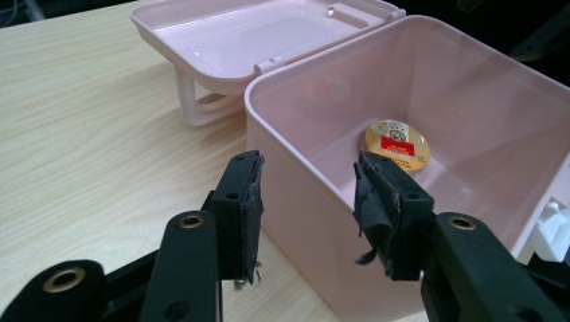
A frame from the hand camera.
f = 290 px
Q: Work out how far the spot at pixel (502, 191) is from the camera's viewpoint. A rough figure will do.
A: Looks like 11 in.
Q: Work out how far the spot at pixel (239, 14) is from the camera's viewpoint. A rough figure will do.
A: Looks like 12 in.
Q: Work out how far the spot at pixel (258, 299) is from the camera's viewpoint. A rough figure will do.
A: Looks like 9 in.
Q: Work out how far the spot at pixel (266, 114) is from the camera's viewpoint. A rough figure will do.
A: Looks like 8 in.
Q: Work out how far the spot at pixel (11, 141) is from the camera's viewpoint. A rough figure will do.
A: Looks like 11 in.
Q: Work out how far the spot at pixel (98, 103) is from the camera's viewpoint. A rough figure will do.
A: Looks like 12 in.
